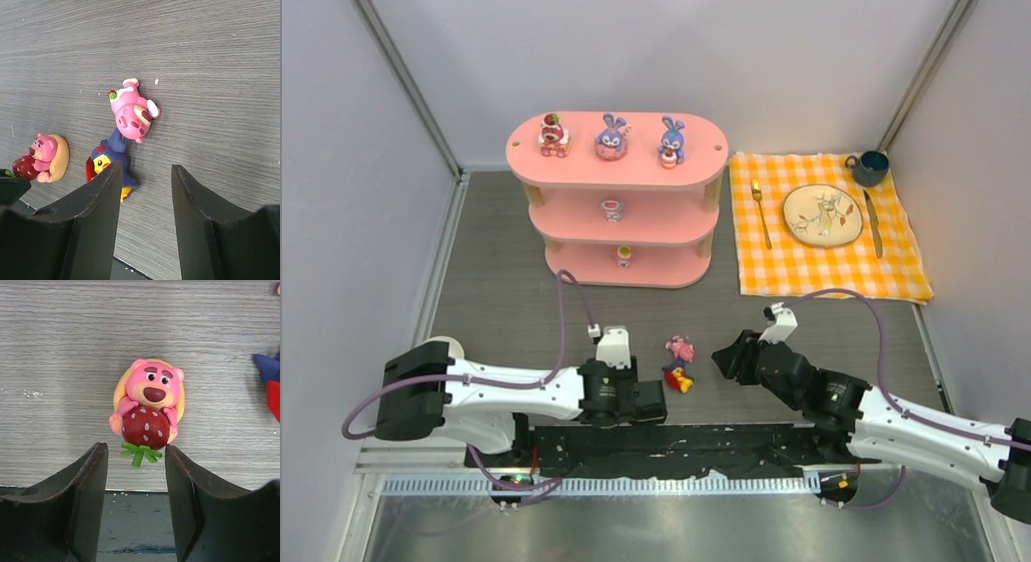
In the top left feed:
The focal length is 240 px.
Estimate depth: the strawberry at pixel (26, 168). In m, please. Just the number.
0.288
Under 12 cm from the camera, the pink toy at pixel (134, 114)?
No.
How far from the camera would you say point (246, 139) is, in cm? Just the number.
18.7
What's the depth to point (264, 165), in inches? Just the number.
7.0
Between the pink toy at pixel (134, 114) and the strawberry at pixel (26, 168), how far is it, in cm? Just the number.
15.8
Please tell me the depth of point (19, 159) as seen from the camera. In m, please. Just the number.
0.296
